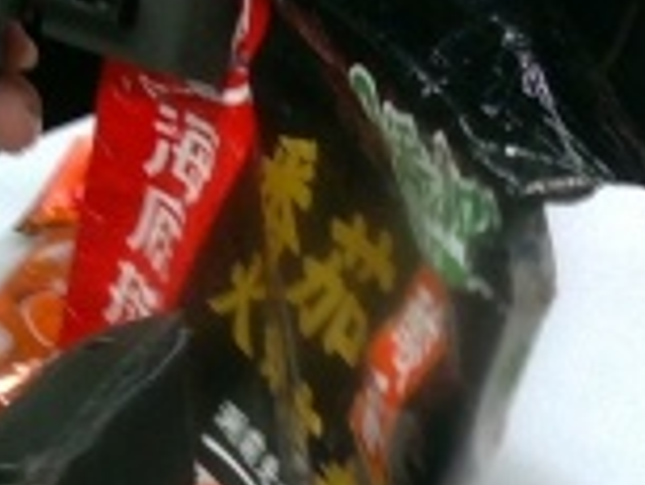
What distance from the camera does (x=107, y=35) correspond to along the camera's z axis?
192 mm

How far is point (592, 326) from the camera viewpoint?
17.09 inches

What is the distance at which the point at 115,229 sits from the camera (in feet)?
0.700

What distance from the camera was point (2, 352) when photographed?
1.364 ft

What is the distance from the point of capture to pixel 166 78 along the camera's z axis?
0.198 meters

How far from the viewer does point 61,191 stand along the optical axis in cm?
56.3

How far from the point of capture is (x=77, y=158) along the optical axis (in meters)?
0.588

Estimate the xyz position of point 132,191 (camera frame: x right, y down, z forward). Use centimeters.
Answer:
(-4.1, -1.1, 20.8)

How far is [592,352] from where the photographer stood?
0.418m

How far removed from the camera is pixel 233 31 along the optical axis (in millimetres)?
188
